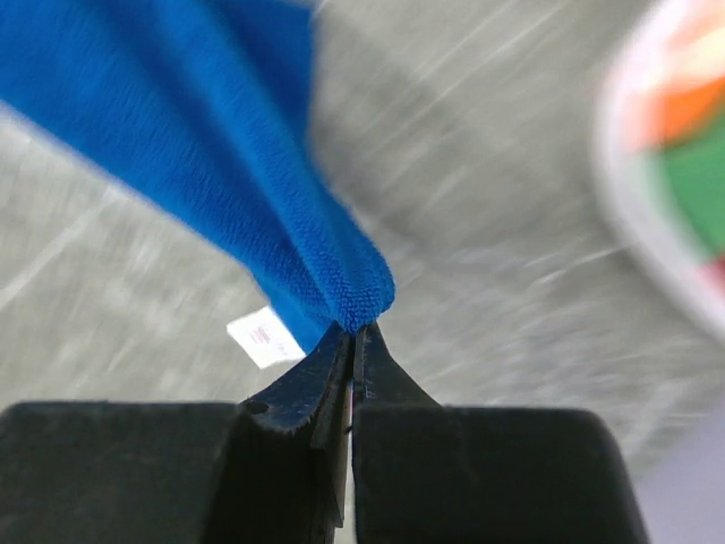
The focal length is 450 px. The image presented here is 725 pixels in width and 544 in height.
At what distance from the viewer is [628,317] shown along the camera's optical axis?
1.012 ft

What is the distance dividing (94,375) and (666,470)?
1.453 ft

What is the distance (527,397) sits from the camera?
32.8 centimetres

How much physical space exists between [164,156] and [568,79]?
0.737ft

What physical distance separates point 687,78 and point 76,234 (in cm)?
33.9

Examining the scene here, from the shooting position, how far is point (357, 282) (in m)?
0.134

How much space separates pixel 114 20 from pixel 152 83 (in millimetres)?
37

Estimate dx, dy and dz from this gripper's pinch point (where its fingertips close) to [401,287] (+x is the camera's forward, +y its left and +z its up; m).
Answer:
(0.144, -0.025, 0.007)

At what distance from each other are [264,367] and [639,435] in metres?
0.293

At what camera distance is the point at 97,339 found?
0.297 metres

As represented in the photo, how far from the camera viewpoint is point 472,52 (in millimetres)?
246

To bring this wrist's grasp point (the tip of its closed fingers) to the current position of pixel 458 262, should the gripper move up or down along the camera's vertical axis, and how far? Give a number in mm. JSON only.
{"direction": "up", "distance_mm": 23}

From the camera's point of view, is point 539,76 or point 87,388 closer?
point 539,76

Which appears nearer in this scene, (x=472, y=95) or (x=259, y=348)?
(x=472, y=95)

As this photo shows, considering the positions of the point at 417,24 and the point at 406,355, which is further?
the point at 406,355

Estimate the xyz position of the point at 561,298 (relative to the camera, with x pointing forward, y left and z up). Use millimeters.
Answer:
(301, -129, -20)

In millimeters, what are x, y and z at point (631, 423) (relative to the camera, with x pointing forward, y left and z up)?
(340, -201, -118)

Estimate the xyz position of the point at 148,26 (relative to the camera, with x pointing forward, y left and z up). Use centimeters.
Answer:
(22.5, 11.4, 12.4)

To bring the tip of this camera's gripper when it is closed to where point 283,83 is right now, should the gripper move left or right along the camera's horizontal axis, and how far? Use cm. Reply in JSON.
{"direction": "left", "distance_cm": 4.3}

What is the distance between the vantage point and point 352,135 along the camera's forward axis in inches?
10.19

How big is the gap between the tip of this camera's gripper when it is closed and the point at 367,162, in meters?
0.142

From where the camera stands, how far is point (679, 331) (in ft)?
1.030

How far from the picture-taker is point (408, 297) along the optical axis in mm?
296

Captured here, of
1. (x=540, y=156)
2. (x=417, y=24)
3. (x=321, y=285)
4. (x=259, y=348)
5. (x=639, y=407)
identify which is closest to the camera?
(x=321, y=285)

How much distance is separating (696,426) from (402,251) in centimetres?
27.6

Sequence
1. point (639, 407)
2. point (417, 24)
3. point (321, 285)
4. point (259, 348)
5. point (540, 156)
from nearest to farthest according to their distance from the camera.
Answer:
point (321, 285), point (417, 24), point (540, 156), point (259, 348), point (639, 407)

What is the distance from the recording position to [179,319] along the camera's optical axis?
11.58 inches
